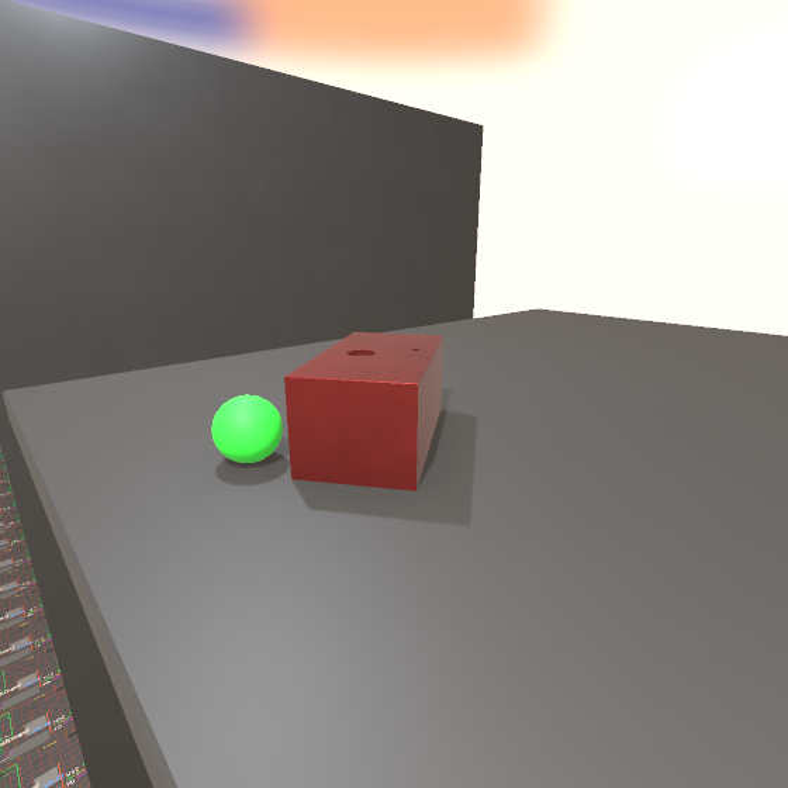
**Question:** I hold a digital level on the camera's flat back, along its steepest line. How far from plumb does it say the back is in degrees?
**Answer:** 17

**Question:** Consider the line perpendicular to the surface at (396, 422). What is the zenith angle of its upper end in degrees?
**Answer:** 90

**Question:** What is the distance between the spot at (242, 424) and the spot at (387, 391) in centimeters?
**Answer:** 9

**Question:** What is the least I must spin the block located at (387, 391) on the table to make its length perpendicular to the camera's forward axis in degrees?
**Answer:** 79

